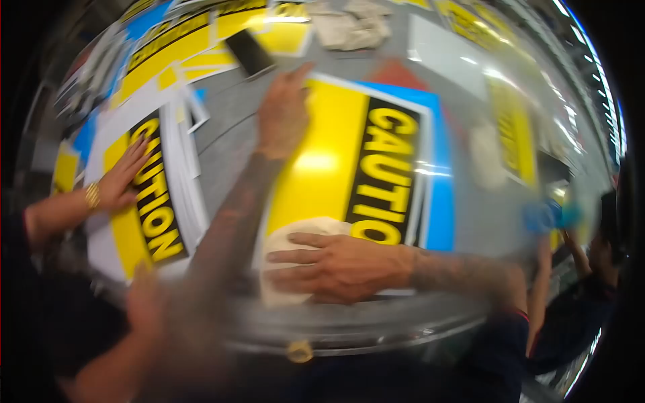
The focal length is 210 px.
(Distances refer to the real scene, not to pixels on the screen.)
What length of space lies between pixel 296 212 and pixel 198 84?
330 mm

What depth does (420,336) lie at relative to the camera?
293 mm

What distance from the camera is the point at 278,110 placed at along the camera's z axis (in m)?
0.271

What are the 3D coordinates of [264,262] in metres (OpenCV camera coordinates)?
(-0.081, 0.092, 0.306)

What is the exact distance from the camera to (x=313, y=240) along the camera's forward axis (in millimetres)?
296

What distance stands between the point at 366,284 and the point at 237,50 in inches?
31.02

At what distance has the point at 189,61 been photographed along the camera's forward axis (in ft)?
1.041

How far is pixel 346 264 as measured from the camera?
0.257m

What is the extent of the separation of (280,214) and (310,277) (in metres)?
0.107

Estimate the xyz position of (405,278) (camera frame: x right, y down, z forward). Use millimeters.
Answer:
(119, 100, 245)

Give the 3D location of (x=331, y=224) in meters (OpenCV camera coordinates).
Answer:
(0.022, 0.032, 0.307)

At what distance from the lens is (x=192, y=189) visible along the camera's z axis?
316 mm

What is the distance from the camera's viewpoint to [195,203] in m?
0.315

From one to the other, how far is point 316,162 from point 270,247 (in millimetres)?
150

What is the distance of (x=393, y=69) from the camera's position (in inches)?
13.13

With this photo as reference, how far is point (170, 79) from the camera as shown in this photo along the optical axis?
31.0 centimetres

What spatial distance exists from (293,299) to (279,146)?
0.226 metres
